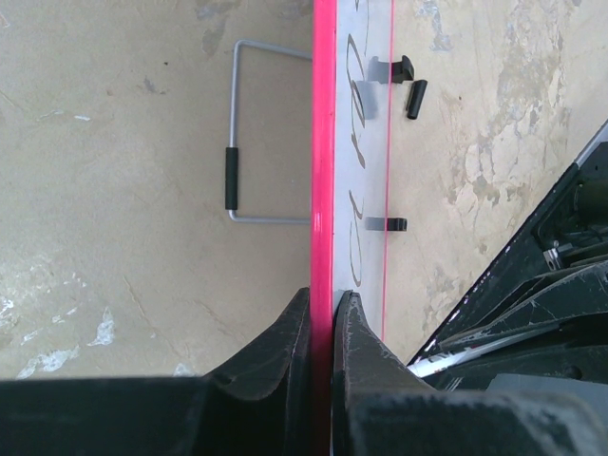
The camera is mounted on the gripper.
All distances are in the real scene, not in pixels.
[INFO] the point at [231, 207]–the point at [34, 327] distance: 16.4 centimeters
[INFO] the point at [430, 368] range from camera: 25.2 centimeters
[INFO] the point at [113, 112] depth estimate: 32.2 centimeters
[INFO] the point at [169, 367] depth: 34.9 centimeters
